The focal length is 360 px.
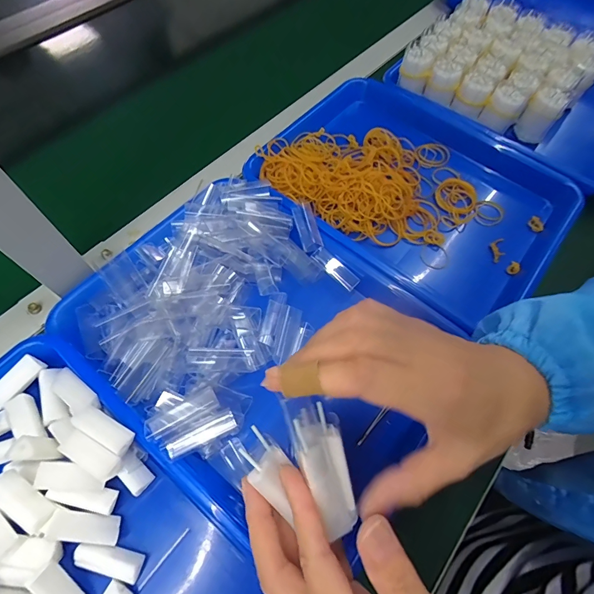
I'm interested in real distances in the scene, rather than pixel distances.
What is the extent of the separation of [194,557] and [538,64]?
0.64 m

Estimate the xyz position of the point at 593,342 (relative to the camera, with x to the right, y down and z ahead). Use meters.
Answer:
(0.170, 0.026, 0.206)

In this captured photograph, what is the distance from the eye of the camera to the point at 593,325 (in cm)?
21.4

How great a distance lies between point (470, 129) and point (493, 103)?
0.04 m

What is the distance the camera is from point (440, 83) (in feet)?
1.48

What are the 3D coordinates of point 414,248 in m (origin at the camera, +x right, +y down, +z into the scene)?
(0.130, -0.054, 0.398)

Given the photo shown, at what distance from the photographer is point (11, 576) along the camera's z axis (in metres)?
0.24

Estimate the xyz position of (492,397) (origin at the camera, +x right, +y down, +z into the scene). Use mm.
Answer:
(103, 53, 190)

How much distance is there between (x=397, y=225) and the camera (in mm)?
404

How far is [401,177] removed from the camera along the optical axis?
431 mm

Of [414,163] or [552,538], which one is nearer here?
[552,538]

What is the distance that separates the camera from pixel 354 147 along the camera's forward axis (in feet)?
1.49

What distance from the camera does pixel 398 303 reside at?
0.35 m

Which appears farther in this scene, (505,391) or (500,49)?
(500,49)

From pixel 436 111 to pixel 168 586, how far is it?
0.56 metres

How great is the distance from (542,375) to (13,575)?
14.70 inches

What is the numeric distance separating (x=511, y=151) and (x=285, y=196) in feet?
0.94

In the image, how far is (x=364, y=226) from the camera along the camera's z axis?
1.296ft

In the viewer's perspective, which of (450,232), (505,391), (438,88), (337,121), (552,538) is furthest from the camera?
(337,121)

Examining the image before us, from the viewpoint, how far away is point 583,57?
0.47m

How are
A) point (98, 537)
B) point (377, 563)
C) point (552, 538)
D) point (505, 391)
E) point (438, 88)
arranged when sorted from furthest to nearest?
point (438, 88), point (552, 538), point (98, 537), point (505, 391), point (377, 563)

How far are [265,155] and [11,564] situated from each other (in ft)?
1.39
